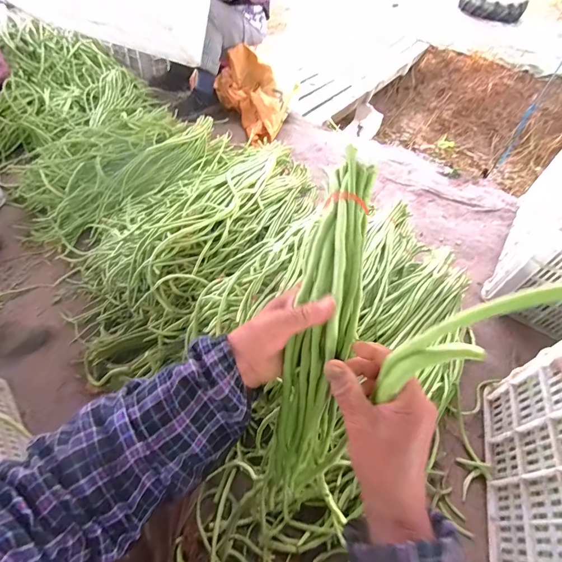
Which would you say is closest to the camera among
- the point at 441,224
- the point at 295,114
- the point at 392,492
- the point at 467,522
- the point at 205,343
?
the point at 392,492

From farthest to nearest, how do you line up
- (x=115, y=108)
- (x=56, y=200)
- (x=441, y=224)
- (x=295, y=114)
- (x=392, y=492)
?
(x=295, y=114) → (x=115, y=108) → (x=441, y=224) → (x=56, y=200) → (x=392, y=492)

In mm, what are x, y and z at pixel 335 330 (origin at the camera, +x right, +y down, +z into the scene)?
(50, 45, 296)

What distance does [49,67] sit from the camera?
1.24 m

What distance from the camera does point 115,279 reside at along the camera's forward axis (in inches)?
31.40

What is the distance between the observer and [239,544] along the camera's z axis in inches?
23.68

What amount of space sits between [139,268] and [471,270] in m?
0.97

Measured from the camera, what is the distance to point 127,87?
142.3 cm

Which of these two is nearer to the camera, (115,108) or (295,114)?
(115,108)

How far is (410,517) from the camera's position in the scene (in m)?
0.23

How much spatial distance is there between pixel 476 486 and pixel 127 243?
0.94 meters

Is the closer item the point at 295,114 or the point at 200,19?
the point at 200,19

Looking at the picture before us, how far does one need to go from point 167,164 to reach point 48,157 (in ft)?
1.15

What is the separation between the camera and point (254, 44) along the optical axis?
4.529 feet

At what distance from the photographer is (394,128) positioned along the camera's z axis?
2.55m

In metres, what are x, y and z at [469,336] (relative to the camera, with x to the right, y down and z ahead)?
(0.489, 0.143, 0.843)

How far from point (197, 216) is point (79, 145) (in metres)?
0.58

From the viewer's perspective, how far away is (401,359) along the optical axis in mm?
246

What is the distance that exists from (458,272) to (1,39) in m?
1.75

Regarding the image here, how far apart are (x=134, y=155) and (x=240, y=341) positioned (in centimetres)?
100.5

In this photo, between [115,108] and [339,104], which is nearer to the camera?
[115,108]

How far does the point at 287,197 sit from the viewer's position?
90.2 cm

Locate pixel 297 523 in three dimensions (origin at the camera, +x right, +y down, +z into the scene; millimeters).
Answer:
(31, 450, 604)
